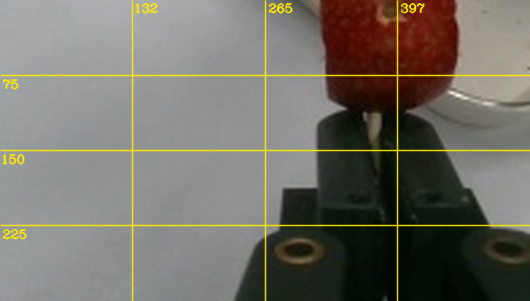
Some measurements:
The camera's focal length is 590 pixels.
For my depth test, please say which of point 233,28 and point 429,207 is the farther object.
point 233,28
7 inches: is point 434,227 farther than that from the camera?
no
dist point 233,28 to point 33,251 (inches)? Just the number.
3.6
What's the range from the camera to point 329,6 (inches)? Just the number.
3.5
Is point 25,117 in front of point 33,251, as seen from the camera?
no
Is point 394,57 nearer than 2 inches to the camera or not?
no
